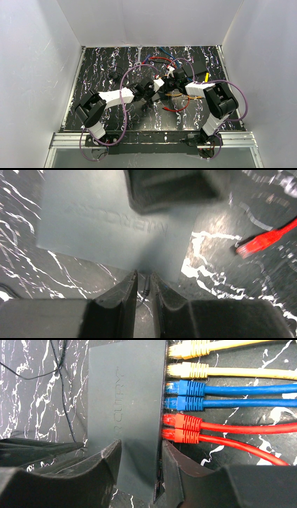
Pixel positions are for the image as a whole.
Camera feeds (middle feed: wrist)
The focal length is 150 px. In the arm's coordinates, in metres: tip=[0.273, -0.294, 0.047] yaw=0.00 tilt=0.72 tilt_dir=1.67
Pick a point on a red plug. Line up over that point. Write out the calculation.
Red plug: at (260, 241)
Where the gripper would land: (143, 272)
Gap right in the image ~ 0.120 m
Gap up in the image ~ 0.030 m
Image right, in the arm's axes = (cos(yaw), sin(yaw)) = (cos(0.00), sin(0.00)) = (1.000, 0.000)
Image up, in the arm's axes = (-sin(yaw), cos(yaw)) = (0.000, 1.000)
Move = gap right * image right + gap up * image up = 0.120 * (1.000, 0.000) + 0.030 * (0.000, 1.000) = (0.120, 0.030) m
Target = tip + move = (0.273, -0.294) + (0.120, 0.030) = (0.393, -0.264) m
Length of the move = sqrt(0.120**2 + 0.030**2) = 0.124 m
Lined up before the move (within 0.02 m)? 0.124 >= 0.02, so no
